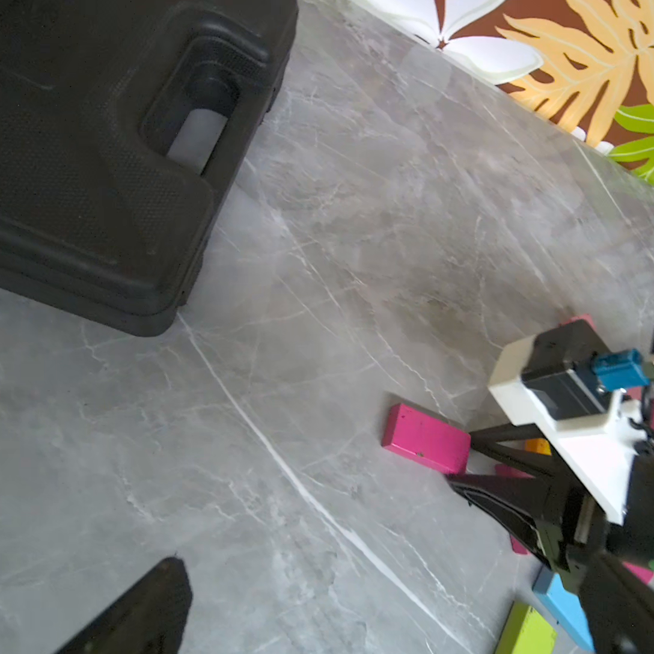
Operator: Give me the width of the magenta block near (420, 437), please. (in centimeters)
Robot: Around 3.1 centimeters.
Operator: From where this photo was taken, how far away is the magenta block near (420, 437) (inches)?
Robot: Around 10.7 inches.
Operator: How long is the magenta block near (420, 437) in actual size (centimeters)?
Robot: Around 6.3 centimeters.
